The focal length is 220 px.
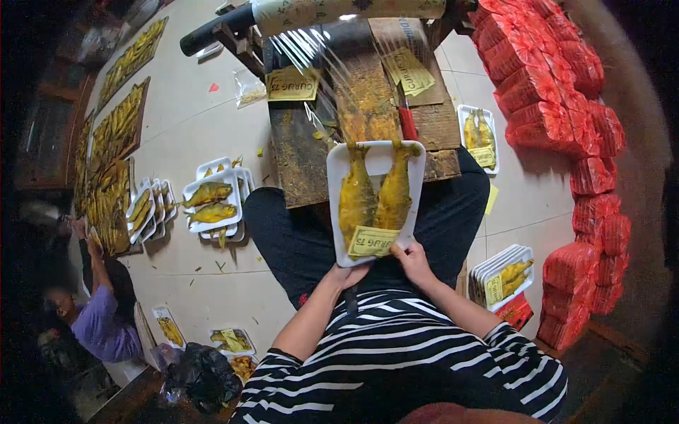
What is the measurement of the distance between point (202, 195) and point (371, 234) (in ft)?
1.59

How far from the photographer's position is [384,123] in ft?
1.08

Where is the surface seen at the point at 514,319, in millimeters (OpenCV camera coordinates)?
(674, 410, 601)

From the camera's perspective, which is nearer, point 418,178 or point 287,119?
point 418,178

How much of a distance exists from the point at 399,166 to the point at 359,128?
91mm

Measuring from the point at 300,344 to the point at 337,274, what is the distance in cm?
15.3

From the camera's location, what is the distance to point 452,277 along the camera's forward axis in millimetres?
497

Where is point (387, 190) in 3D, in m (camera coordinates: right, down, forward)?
(0.062, -0.040, 0.328)

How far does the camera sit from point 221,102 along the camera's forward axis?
0.59 metres

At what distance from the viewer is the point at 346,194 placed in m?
0.32

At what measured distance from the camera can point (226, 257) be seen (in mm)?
623

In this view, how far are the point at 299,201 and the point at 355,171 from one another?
0.14 m

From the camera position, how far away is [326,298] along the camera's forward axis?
390 mm

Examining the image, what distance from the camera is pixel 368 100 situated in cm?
32.1

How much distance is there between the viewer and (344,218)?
341 millimetres

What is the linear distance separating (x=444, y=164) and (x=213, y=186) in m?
0.57

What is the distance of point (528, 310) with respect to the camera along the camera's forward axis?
2.048 feet

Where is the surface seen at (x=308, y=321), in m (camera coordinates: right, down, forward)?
(-0.069, 0.195, 0.366)

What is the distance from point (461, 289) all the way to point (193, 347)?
3.602 ft
